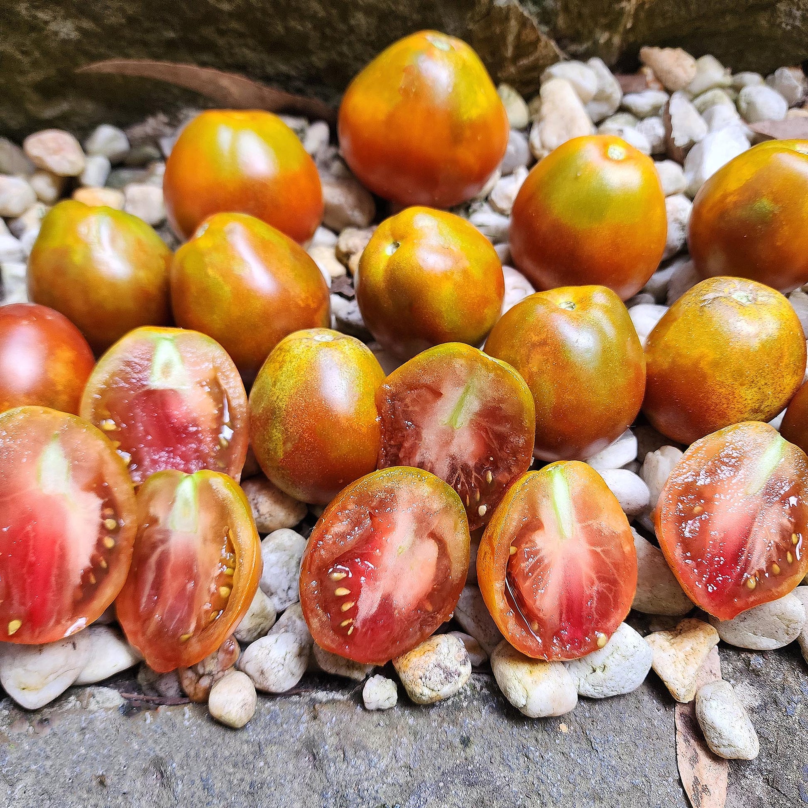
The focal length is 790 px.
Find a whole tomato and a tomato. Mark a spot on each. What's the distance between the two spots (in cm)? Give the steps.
Whole tomato: at (424, 123), depth ~ 29.3 cm
Tomato: at (188, 568), depth ~ 22.3 cm
Difference across the image ~ 16.5 cm
Depth difference = 29.3 - 22.3 = 7.0 cm
Distance = sqrt(difference across the image**2 + depth difference**2) = sqrt(16.5**2 + 7.0**2) = 17.9 cm
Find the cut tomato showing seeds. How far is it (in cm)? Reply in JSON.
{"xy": [557, 562], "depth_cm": 22.4}
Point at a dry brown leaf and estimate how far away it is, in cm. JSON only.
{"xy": [214, 86], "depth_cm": 33.9}
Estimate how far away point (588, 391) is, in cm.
24.2
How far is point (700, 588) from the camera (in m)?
0.230
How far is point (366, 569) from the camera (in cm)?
22.2
